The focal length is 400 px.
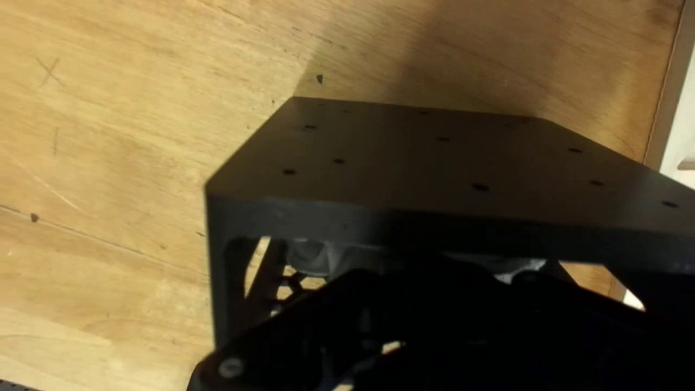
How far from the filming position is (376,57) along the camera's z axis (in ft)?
0.66

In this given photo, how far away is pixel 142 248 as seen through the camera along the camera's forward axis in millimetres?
249

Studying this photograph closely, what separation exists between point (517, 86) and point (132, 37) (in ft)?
0.65

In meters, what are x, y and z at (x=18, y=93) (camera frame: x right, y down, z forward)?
(-0.177, -0.056, 0.213)

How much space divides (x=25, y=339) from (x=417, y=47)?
324mm

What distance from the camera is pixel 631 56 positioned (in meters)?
0.20

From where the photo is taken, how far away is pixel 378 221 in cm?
8.8

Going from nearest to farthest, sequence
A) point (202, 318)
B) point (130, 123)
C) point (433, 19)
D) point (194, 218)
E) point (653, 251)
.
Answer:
point (653, 251) < point (433, 19) < point (130, 123) < point (194, 218) < point (202, 318)

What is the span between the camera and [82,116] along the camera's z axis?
0.22m

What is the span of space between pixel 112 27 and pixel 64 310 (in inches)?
7.52

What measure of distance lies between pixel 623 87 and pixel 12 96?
1.056 ft

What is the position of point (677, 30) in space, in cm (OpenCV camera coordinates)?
(15.9, -8.1, 19.3)

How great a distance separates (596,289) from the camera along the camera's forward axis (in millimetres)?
253

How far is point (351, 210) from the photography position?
3.46 inches

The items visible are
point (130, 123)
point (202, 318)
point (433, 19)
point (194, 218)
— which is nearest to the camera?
point (433, 19)

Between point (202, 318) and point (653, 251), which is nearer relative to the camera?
point (653, 251)

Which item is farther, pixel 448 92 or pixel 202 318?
pixel 202 318

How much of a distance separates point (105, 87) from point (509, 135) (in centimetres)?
20.3

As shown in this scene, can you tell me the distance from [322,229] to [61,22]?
19.9 centimetres

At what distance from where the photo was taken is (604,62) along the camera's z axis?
20.1cm

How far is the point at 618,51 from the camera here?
7.83 inches

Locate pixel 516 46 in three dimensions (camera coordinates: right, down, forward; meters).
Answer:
(0.084, -0.076, 0.199)

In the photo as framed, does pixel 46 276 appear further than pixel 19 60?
Yes
